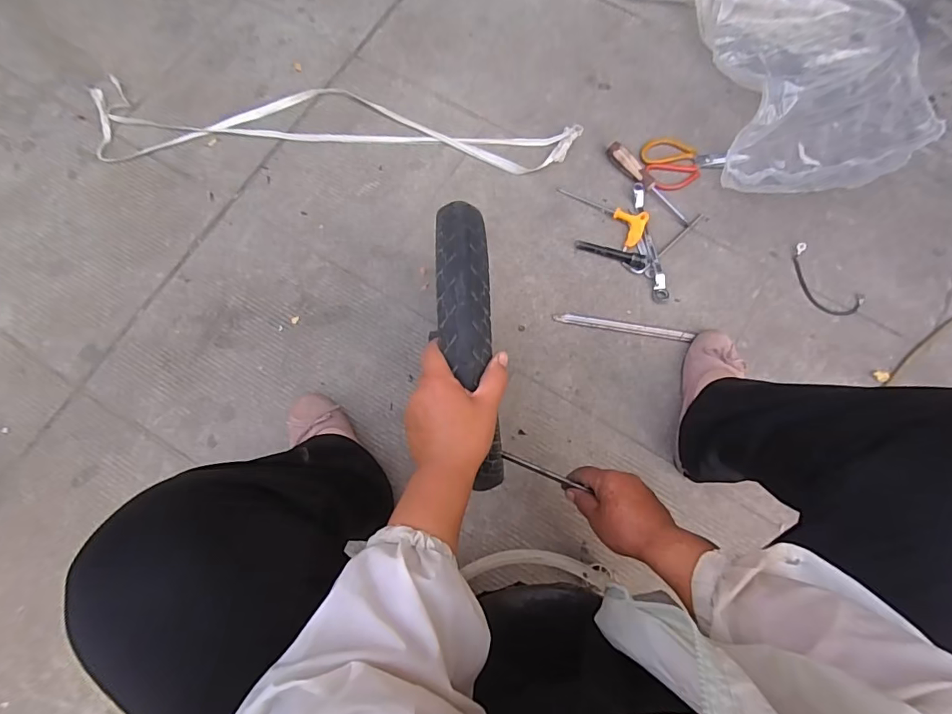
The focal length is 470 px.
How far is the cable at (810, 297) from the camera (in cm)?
81.8
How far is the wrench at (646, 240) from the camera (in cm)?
83.2
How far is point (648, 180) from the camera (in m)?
0.84
